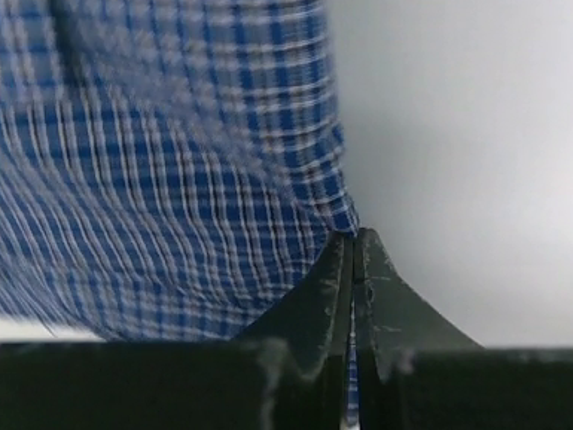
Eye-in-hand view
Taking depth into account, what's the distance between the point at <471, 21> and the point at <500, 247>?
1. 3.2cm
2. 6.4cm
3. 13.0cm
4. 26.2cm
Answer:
2.
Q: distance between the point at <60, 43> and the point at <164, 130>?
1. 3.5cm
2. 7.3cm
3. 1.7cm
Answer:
1.
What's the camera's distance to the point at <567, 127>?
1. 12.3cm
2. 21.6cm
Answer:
1.
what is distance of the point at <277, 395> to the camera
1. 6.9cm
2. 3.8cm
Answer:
2.
